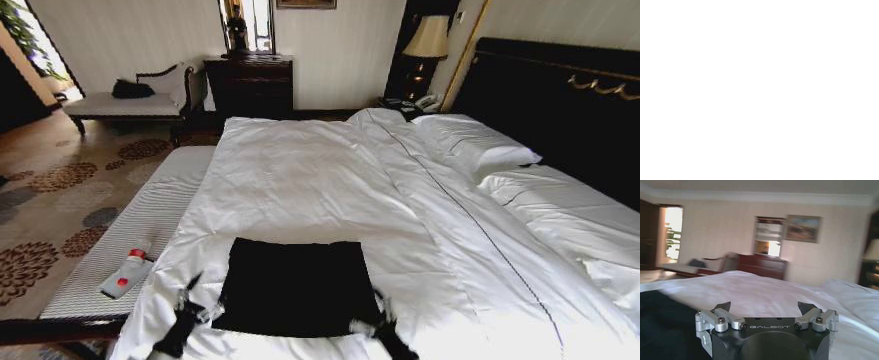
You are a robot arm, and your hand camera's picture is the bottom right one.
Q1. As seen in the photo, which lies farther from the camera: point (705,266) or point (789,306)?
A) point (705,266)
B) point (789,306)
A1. A

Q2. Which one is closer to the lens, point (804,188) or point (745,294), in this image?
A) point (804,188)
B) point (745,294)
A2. B

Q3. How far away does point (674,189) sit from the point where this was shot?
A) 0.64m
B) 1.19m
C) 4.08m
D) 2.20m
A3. C

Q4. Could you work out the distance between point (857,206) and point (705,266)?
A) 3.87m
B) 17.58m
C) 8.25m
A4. A

